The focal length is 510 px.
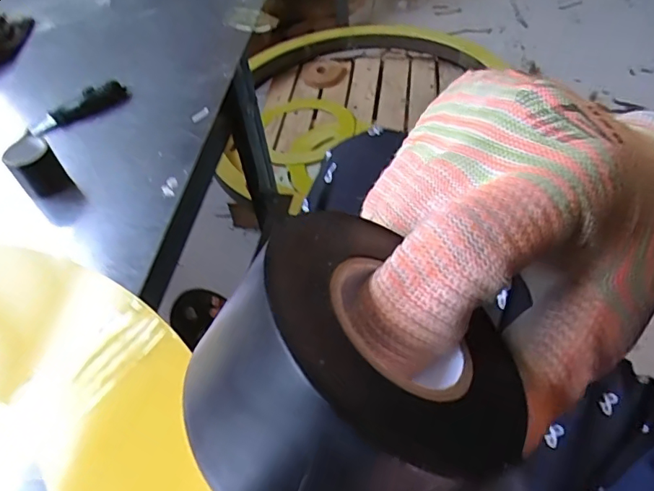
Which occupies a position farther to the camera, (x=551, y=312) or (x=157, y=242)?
(x=157, y=242)

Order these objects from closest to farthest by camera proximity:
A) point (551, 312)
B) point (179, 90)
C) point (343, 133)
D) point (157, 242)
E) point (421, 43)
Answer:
point (551, 312), point (157, 242), point (179, 90), point (343, 133), point (421, 43)

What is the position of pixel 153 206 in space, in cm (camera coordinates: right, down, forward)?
(-14.6, -3.3, 42.9)

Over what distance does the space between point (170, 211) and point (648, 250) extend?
365 millimetres

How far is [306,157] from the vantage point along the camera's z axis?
143.6cm

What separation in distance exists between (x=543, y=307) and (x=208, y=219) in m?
1.38

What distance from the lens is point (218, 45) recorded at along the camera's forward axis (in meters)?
0.60

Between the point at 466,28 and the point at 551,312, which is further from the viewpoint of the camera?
the point at 466,28

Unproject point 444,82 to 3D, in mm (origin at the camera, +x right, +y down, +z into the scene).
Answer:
(405, -562, 1755)

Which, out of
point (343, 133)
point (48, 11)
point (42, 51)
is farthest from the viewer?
point (343, 133)

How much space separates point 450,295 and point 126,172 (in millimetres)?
423

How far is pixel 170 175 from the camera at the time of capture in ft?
1.48

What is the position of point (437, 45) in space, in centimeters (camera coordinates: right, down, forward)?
(36.3, -65.7, 166.7)

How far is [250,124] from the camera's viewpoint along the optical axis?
2.906 ft

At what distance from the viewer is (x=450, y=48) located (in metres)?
1.61

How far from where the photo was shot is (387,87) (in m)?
1.60

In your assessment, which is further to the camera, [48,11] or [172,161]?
[48,11]

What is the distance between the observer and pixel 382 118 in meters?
1.61

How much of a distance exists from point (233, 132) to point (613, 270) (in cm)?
79.5

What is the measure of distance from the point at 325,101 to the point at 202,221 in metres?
0.56

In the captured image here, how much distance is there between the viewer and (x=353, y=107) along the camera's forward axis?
1.64 metres

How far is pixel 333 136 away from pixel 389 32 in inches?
19.42

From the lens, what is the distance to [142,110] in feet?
1.74
